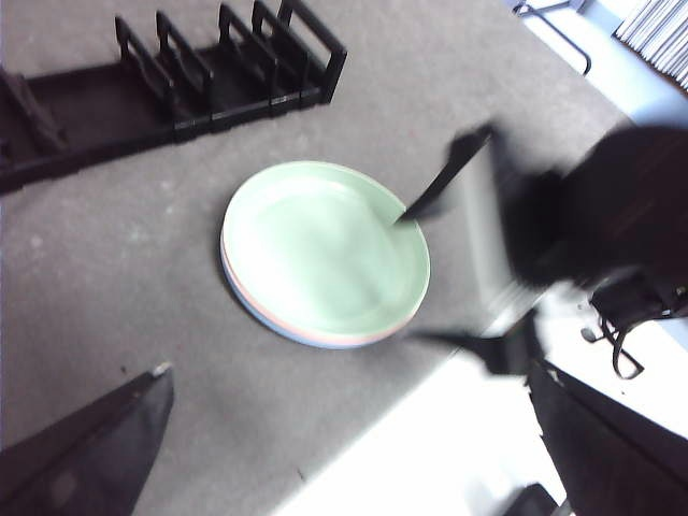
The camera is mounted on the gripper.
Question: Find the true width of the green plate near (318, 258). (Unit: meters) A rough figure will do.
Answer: 0.21 m

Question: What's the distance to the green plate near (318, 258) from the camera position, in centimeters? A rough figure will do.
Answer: 48 cm

